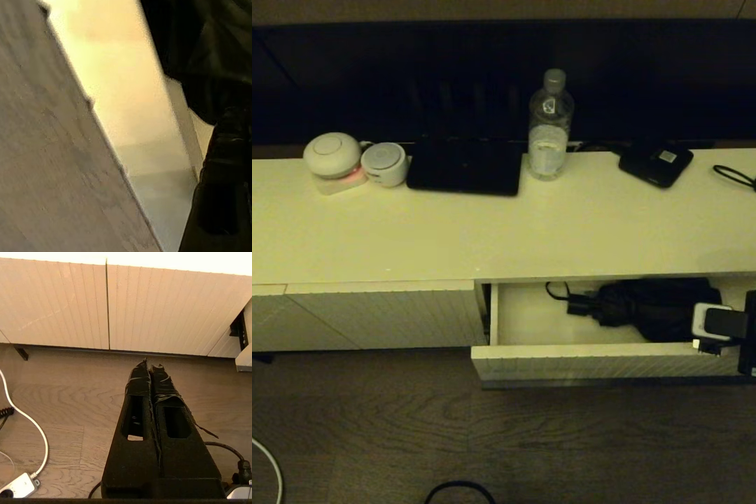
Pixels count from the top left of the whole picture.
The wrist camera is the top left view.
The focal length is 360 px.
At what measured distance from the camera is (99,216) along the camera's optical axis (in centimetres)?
64.1

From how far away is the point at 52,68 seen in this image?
0.515 metres

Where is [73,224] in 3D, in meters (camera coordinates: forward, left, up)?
(0.640, 0.086, -0.171)

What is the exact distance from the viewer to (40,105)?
0.536m

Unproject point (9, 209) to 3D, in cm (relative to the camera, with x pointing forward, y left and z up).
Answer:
(60.4, 17.6, -13.1)

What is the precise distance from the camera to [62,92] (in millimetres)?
532

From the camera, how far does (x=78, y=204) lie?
2.041 feet

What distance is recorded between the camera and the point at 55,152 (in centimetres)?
57.1

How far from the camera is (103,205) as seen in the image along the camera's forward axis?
63.1 centimetres

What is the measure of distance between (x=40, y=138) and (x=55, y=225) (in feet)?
0.547

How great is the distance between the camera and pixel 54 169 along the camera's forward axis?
1.919 feet

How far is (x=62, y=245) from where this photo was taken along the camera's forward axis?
65.5 cm

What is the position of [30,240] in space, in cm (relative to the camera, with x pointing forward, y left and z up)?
(63.9, 15.6, -19.3)
